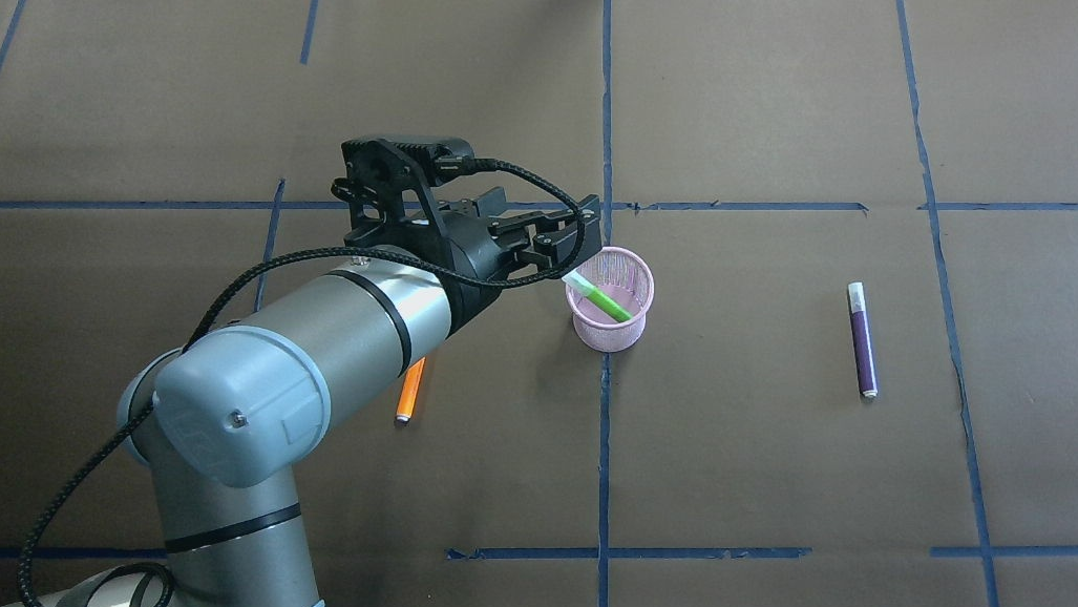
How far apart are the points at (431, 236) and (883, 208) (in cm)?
63.4
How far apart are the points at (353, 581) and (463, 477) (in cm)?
14.6
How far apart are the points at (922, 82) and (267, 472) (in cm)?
90.8
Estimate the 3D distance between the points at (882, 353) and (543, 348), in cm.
38.4
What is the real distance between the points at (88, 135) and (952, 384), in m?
1.092
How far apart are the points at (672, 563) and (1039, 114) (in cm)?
72.8
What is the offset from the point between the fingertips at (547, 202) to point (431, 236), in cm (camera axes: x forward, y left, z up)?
-16.2, 5.3, -4.1
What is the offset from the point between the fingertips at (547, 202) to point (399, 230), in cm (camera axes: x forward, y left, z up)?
-15.5, 7.5, -3.7
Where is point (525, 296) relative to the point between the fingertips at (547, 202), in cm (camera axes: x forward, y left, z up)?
24.6, 5.1, -7.9
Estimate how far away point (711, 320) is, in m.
0.852
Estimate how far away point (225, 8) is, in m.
0.997
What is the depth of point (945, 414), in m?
0.813
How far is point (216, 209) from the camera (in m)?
0.891
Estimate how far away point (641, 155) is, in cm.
92.6
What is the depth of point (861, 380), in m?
0.819
